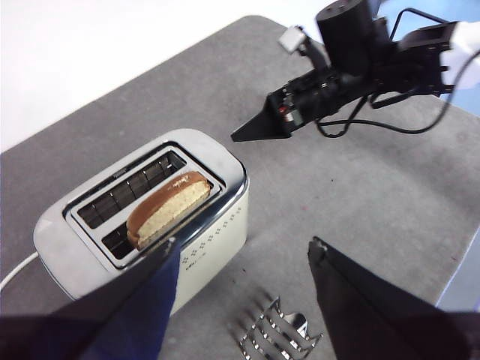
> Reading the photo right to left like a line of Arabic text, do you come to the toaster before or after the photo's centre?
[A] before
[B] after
[B]
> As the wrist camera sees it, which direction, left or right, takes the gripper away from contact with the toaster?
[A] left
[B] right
[B]
